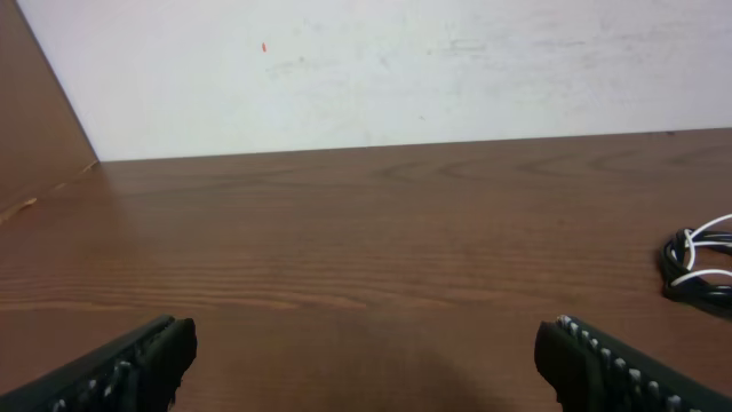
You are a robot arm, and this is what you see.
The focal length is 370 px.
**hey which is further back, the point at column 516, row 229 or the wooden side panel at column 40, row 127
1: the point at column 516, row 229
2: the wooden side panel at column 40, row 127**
2

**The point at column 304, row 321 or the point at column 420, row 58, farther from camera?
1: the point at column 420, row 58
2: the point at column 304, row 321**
1

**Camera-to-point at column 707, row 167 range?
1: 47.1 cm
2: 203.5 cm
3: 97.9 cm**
1

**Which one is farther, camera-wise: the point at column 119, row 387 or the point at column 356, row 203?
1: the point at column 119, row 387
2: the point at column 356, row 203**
2

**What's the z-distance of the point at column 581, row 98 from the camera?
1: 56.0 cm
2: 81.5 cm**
1

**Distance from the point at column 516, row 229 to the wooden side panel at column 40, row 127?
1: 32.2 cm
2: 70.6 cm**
2

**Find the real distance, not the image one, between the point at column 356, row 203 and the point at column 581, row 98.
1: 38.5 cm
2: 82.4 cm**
1

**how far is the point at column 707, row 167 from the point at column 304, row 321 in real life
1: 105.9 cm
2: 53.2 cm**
2

